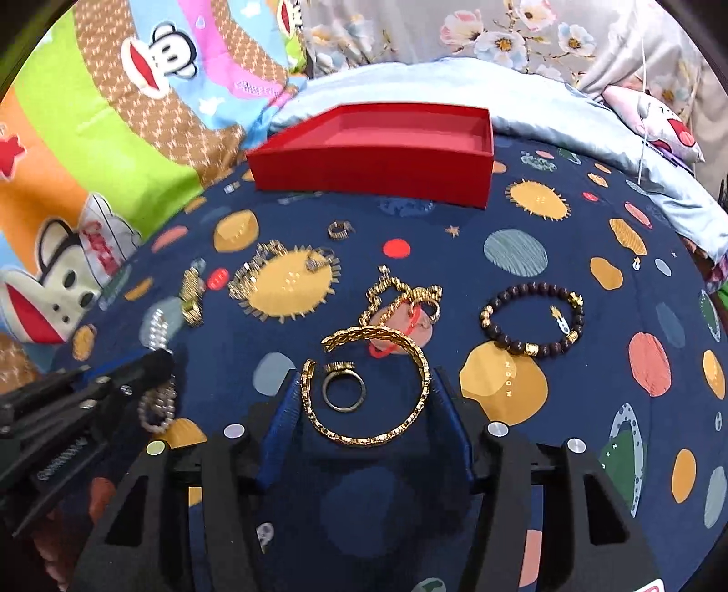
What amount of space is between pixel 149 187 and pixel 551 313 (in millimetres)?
445

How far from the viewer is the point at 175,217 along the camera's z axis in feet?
0.971

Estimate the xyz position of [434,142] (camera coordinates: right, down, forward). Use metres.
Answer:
(0.093, -0.224, 0.330)

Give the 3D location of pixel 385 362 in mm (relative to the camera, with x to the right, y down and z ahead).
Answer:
(10, 28, 141)

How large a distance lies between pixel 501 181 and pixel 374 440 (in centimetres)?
26.7

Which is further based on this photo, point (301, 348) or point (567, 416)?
point (301, 348)

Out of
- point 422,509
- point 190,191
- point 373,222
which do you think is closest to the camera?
point 422,509

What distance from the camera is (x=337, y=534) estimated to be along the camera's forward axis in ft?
0.294

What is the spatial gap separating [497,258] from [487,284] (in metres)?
0.027

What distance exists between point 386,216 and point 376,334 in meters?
0.114

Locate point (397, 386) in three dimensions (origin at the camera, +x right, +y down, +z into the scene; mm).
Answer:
(16, 39, 132)

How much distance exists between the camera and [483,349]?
13.8 cm

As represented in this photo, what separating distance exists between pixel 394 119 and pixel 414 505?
1.540 feet

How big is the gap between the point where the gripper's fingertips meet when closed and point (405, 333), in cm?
3.7

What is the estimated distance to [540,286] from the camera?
154 millimetres

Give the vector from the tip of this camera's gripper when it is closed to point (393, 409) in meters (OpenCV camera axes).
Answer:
(0.012, 0.011, -0.004)

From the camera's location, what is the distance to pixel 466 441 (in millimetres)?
72

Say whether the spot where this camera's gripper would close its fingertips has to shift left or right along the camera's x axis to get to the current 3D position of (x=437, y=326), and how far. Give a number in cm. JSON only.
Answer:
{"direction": "right", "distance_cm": 3.8}

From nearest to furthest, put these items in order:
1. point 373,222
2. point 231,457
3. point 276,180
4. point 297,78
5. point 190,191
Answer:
1. point 231,457
2. point 373,222
3. point 276,180
4. point 190,191
5. point 297,78

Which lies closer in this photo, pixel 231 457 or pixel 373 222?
pixel 231 457

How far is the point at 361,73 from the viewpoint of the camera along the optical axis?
0.761 m

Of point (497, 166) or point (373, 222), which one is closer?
point (373, 222)

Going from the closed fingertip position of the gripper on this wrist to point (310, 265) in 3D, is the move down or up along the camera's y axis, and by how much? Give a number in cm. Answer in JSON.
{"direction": "up", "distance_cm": 6.5}

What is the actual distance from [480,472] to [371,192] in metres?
0.231

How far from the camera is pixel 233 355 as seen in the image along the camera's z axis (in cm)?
15.3

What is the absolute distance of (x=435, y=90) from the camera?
1.568 ft

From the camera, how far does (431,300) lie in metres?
0.163
